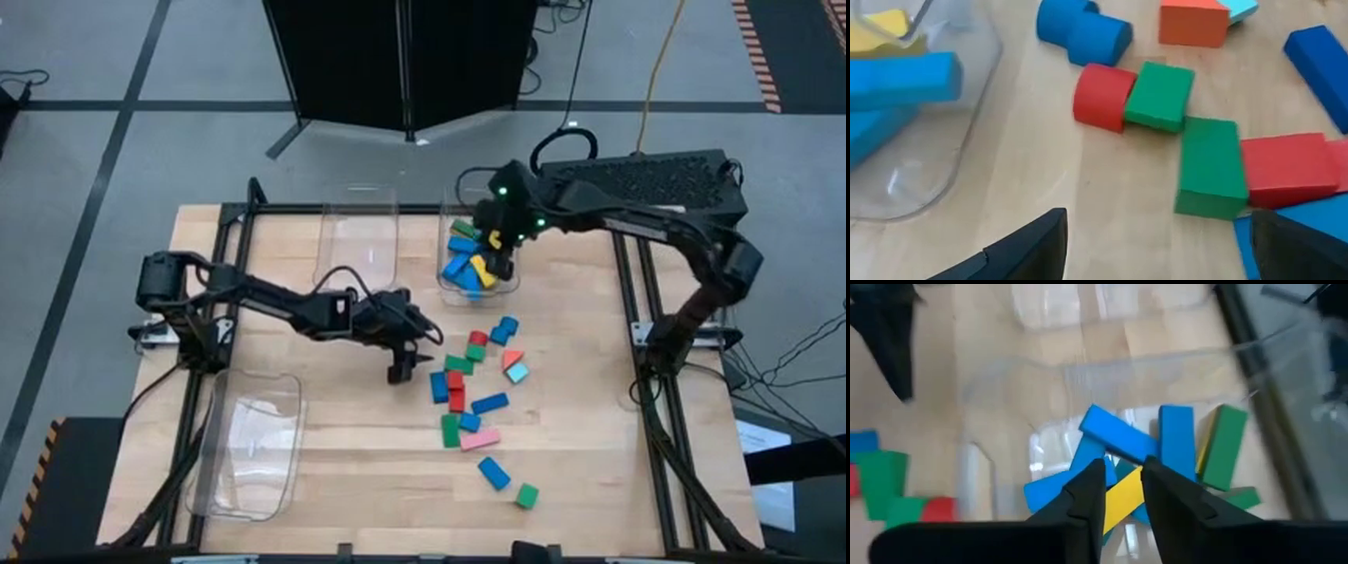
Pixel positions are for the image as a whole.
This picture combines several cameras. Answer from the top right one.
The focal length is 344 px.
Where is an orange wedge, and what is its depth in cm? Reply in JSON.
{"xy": [1191, 16], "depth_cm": 20.8}
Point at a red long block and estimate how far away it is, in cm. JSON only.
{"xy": [1331, 167], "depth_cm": 15.1}
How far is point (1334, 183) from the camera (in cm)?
14.8
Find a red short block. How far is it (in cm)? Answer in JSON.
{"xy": [1101, 95], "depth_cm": 18.4}
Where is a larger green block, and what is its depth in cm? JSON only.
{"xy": [1212, 167], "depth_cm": 16.0}
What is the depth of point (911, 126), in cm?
19.8
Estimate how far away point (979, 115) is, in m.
0.20
